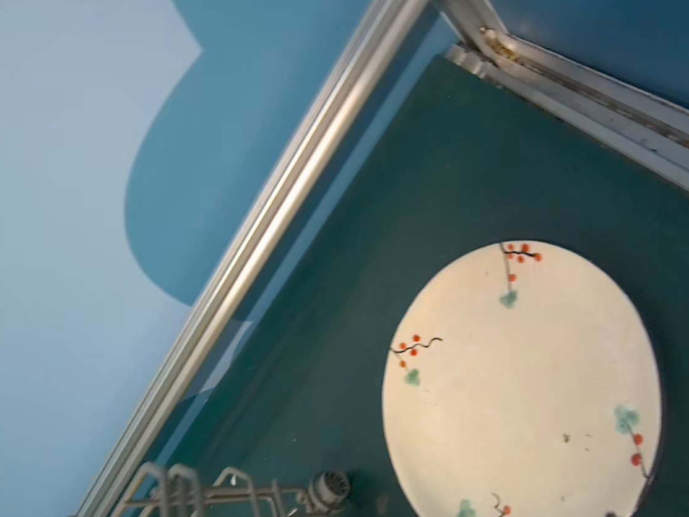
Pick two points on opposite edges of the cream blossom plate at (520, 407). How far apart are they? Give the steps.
Real span: about 19.3 cm
Edge pixels: (381, 405), (662, 405)
Span in pixels = 662 - 381 = 281 px
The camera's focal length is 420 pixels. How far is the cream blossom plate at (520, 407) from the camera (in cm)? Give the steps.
Depth = focal length * real span / span in pixels = 420 * 19.3 / 281 = 28.8 cm
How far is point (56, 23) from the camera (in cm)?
30.4
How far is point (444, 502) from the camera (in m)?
0.29
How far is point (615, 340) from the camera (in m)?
0.24
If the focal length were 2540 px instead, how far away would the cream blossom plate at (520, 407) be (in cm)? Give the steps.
Depth = focal length * real span / span in pixels = 2540 * 19.3 / 281 = 174.5 cm
